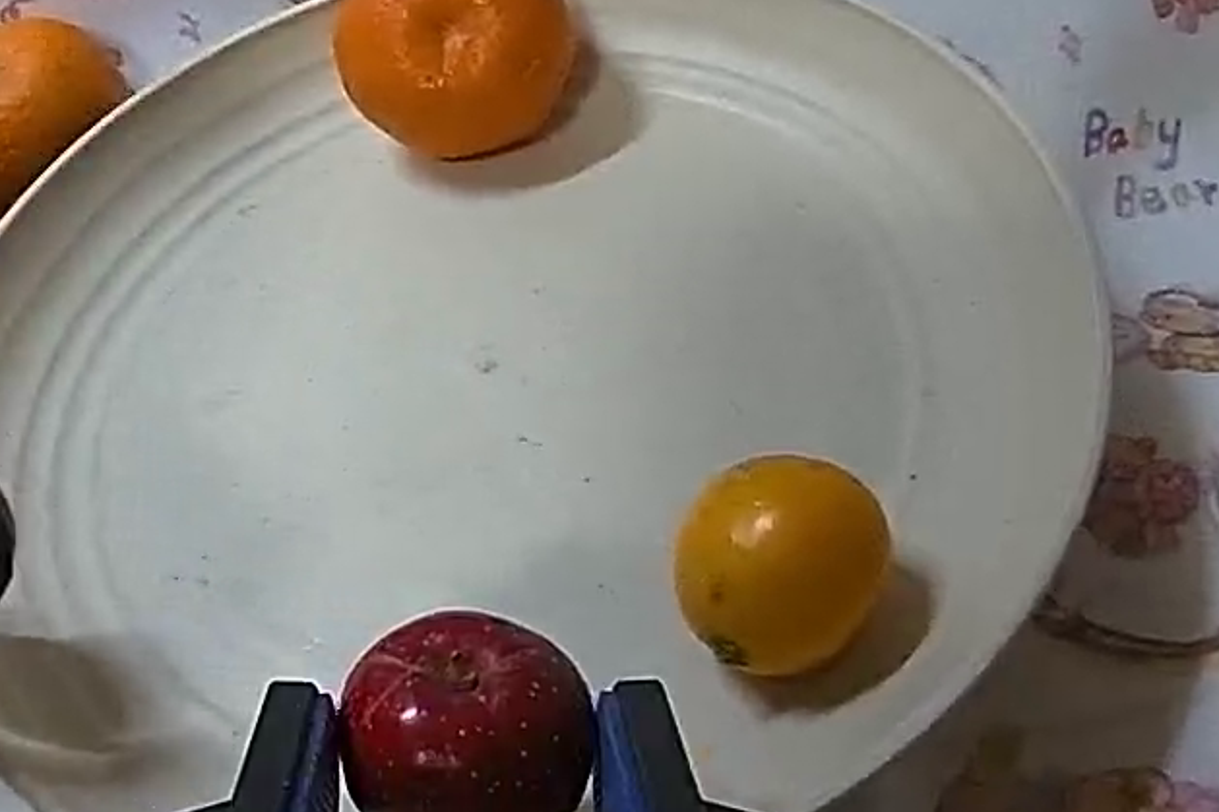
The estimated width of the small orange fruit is 28 millimeters.
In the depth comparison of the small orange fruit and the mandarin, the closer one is the small orange fruit.
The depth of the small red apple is 113 millimeters.
